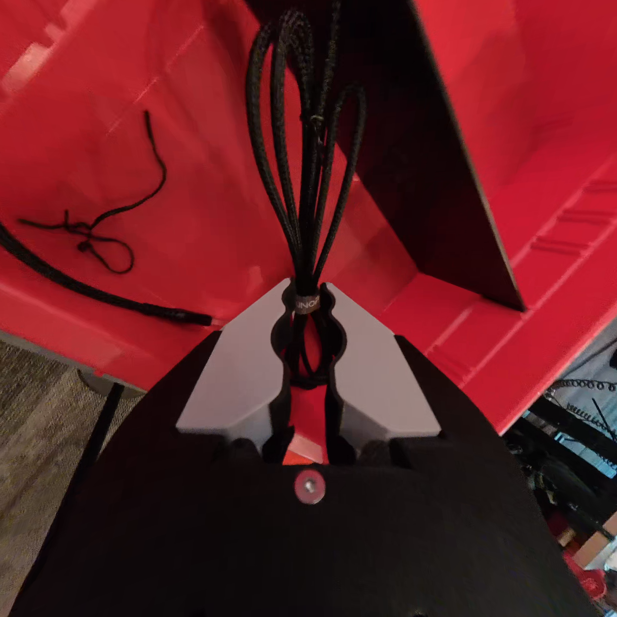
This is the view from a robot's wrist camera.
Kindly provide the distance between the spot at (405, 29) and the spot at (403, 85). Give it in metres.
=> 0.016 m.
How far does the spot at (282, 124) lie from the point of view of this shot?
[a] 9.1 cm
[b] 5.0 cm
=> a
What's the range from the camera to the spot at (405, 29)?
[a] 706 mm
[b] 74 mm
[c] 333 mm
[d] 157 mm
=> b
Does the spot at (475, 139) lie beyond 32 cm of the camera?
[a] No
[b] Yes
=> a
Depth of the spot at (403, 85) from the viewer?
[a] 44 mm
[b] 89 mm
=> b
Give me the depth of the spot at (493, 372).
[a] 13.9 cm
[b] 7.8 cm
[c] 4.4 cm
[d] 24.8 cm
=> a
